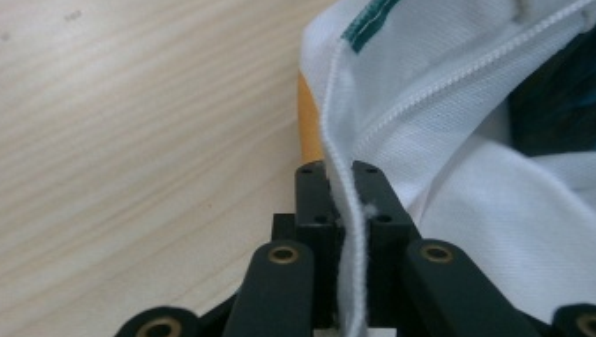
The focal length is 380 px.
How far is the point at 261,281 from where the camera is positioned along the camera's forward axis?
6.5cm

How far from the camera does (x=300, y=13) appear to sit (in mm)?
222

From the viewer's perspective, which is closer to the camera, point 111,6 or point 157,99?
point 157,99

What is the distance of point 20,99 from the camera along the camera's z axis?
0.575ft

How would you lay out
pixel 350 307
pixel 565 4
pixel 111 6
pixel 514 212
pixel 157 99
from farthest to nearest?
pixel 111 6
pixel 157 99
pixel 514 212
pixel 565 4
pixel 350 307

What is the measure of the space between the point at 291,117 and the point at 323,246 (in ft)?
0.372

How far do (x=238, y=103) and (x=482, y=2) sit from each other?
0.112 metres

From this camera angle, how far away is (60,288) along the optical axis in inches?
5.43

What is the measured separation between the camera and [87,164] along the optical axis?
163 millimetres

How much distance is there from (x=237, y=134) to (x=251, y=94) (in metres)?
0.025

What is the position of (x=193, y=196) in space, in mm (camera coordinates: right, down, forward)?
(-44, 12, 160)

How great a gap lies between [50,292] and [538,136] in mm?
208

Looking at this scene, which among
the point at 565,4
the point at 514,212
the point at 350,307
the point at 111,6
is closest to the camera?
the point at 350,307

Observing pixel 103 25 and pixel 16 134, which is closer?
pixel 16 134

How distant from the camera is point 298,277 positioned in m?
0.066

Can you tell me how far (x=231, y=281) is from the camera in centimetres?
14.4

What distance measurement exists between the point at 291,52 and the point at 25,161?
133 mm

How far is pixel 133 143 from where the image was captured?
0.170 m

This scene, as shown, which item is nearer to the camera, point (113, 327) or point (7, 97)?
point (113, 327)

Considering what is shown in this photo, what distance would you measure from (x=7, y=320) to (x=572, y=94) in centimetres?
22.9

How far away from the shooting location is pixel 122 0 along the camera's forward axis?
213 millimetres

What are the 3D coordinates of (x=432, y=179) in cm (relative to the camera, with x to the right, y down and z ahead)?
(5.5, 0.4, 15.6)

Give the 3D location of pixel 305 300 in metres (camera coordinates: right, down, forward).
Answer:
(0.001, 0.021, 0.060)
